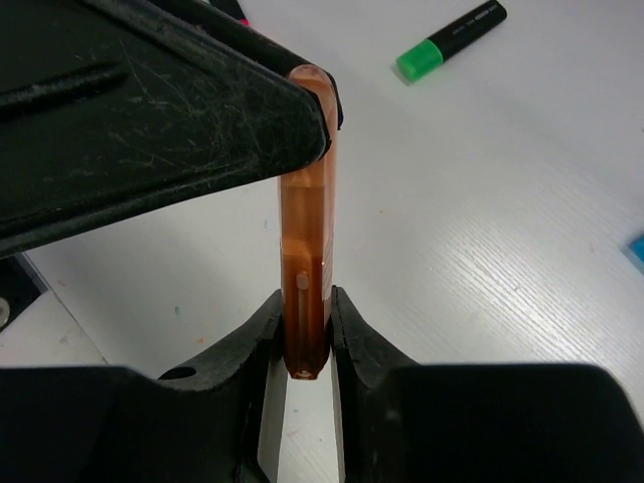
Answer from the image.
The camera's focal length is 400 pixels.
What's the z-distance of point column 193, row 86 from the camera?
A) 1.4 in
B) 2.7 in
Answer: B) 2.7 in
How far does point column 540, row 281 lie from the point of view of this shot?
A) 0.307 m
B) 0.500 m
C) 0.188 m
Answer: A) 0.307 m
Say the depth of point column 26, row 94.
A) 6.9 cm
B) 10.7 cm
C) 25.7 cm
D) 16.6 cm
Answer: A) 6.9 cm
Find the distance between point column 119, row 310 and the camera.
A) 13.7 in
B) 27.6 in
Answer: A) 13.7 in
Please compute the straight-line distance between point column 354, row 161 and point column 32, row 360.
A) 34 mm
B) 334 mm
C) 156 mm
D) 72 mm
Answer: B) 334 mm
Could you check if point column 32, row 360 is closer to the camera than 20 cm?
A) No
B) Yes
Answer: A) No
